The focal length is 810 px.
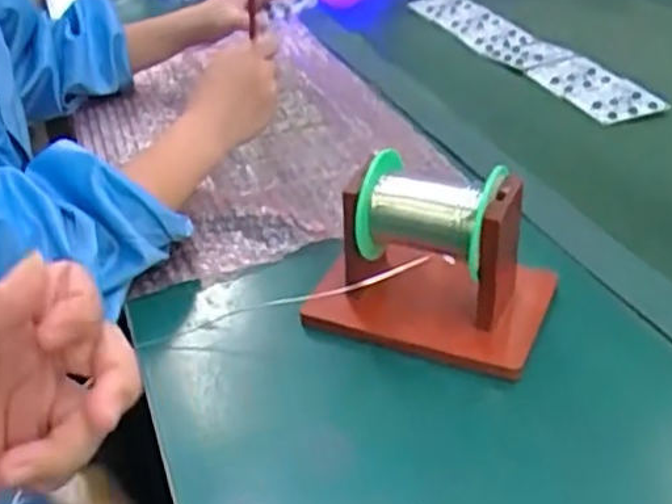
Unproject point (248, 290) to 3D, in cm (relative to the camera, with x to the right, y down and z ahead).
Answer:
(-6.0, 2.7, 55.3)

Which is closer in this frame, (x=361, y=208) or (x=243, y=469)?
(x=243, y=469)

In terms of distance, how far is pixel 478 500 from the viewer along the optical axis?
402 mm

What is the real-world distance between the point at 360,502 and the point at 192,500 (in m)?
0.086

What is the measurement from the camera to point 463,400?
45.5cm

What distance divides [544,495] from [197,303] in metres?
0.254

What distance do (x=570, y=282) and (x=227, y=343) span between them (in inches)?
8.72

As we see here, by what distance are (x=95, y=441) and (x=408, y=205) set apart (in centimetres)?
25.0

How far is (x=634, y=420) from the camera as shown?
0.435 meters

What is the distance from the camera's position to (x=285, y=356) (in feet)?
1.603

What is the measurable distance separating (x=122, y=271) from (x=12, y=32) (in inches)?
15.72

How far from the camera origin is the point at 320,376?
0.475 m

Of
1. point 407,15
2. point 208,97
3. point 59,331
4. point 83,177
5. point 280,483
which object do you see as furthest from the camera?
point 407,15

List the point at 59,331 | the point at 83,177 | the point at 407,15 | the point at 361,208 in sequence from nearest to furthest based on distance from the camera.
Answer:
the point at 59,331, the point at 361,208, the point at 83,177, the point at 407,15

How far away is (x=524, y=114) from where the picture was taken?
2.505 ft

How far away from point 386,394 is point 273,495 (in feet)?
0.298

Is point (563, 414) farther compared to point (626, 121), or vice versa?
point (626, 121)

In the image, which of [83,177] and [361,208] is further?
[83,177]

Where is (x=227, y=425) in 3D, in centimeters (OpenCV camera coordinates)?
(-6.1, 9.8, 45.3)

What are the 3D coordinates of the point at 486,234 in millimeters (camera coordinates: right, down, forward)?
(82, -10, 458)

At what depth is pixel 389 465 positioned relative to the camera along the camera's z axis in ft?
1.375

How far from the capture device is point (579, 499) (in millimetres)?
399

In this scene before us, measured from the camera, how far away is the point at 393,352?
0.486 m
